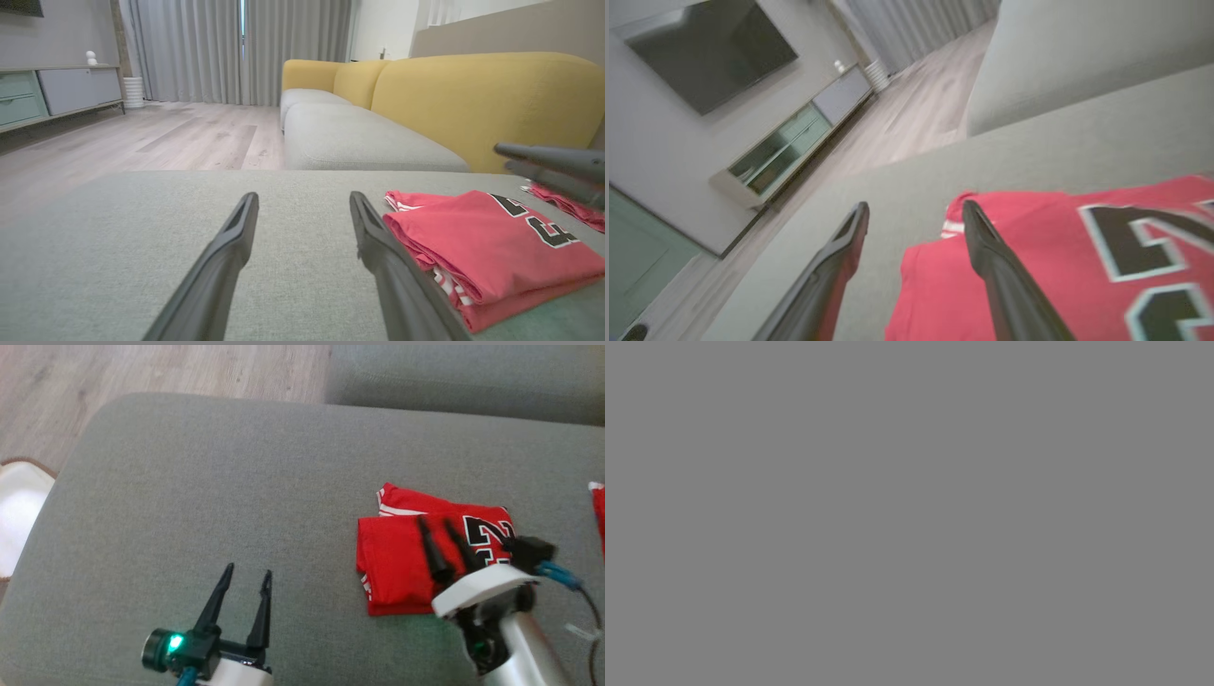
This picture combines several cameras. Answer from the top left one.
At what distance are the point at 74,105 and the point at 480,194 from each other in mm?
2634

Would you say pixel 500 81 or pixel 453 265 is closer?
pixel 453 265

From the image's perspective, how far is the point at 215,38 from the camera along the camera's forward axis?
3144mm

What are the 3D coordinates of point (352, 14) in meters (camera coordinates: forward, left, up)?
(3.047, -0.678, 2.243)

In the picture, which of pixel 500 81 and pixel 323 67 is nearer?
pixel 500 81

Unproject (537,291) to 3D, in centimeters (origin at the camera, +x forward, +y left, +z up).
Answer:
(20.0, -21.7, -10.3)

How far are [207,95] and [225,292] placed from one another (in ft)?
12.720

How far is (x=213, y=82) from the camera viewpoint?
132.75 inches

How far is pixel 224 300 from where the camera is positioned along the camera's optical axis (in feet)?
0.214

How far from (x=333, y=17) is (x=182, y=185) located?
364.3 centimetres

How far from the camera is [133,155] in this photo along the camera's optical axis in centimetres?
143.6

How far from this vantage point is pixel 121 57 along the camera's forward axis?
2568mm

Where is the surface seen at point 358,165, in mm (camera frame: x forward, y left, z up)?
(646, -157, 44)

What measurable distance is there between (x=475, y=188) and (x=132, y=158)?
5.536 feet

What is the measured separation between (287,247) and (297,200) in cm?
10.0

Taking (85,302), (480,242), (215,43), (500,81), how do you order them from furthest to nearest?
(215,43) → (500,81) → (480,242) → (85,302)

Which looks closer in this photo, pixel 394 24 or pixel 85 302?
pixel 85 302

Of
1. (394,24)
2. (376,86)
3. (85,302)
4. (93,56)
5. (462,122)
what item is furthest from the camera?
(93,56)

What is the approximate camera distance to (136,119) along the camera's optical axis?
2.274 metres

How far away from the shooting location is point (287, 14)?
308.8 cm

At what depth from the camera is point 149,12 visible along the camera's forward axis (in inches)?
115.59

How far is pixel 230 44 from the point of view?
125.48 inches

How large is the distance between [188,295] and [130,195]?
358 millimetres
